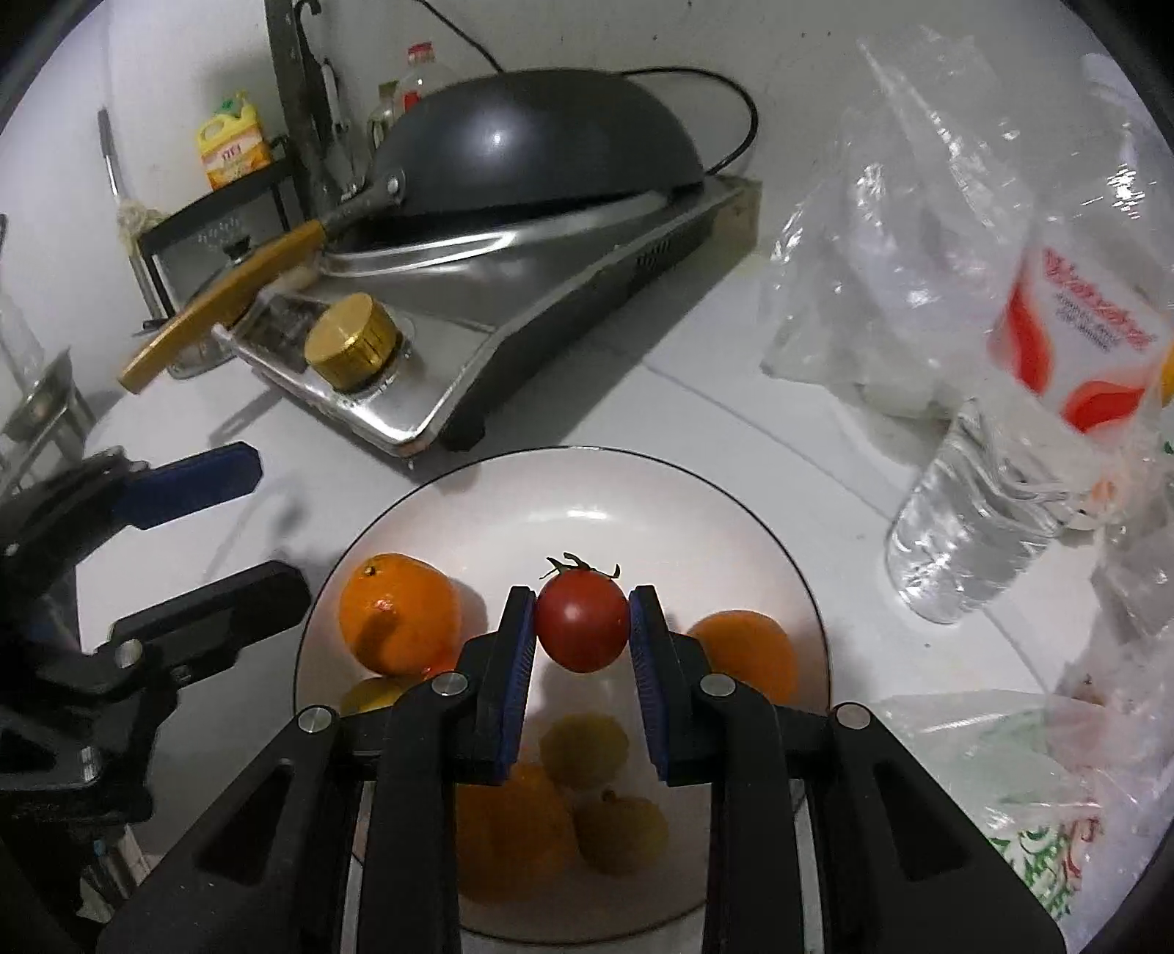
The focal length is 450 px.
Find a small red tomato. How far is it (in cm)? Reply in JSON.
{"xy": [580, 617], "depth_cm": 11.0}
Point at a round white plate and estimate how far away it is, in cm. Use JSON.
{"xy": [491, 521], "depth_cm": 18.2}
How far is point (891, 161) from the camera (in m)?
0.14
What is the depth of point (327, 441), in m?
0.26
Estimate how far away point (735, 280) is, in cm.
35.9
